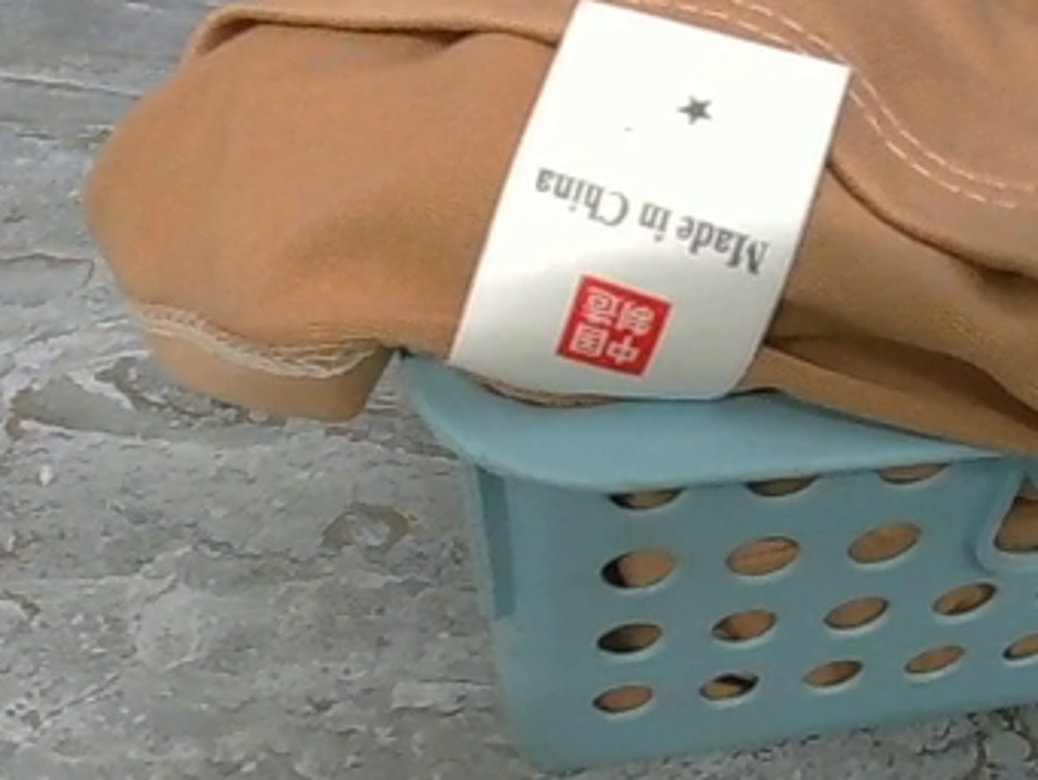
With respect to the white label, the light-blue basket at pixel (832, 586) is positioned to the right in the frame.
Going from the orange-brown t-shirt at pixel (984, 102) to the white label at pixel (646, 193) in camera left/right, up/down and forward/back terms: 3 cm to the left, 1 cm down and 2 cm back.
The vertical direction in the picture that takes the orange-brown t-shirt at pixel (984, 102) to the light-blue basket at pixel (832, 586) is down.
